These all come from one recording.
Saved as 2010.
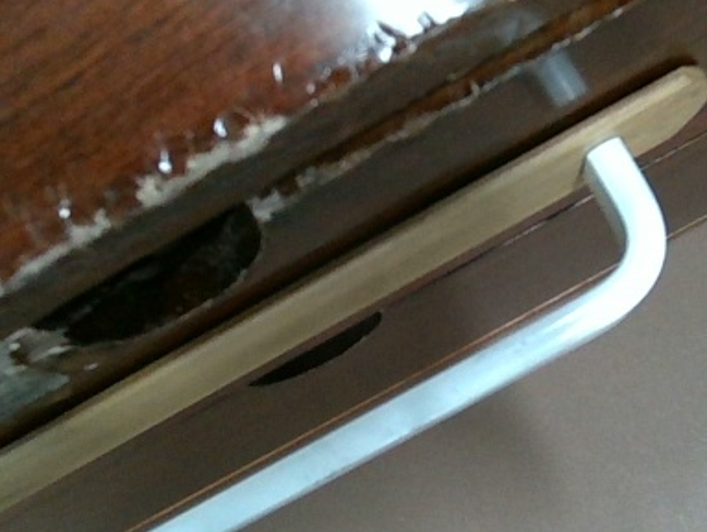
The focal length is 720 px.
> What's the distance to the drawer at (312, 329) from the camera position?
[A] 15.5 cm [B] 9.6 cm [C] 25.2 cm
A
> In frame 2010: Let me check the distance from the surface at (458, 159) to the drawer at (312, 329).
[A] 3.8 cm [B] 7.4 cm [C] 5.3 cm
C
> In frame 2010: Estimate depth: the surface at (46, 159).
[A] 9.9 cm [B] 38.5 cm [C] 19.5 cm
A
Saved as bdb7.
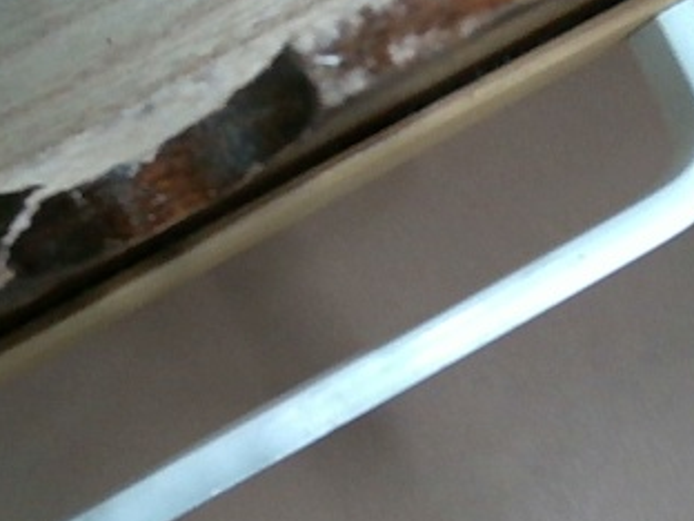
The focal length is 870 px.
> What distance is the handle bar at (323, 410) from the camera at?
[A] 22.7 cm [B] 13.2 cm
B
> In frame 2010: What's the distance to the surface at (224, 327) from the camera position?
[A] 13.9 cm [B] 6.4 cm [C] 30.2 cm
A
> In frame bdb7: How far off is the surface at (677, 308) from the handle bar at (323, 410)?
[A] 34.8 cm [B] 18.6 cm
B
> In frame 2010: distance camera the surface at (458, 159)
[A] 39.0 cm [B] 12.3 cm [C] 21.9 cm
B
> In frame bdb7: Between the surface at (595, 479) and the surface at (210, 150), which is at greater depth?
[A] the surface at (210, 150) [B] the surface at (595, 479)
B
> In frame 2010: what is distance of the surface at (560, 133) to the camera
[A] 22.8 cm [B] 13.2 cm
B
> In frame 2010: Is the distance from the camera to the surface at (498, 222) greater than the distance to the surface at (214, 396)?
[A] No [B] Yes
A
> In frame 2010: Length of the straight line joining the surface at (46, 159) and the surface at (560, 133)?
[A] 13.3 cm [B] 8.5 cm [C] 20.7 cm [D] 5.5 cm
B
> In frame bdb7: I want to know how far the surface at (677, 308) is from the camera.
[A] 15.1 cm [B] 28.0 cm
B
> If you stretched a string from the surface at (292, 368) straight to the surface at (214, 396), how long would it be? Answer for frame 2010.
2.4 cm
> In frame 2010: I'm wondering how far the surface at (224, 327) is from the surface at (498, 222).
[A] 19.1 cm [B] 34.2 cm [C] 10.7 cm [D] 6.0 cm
D
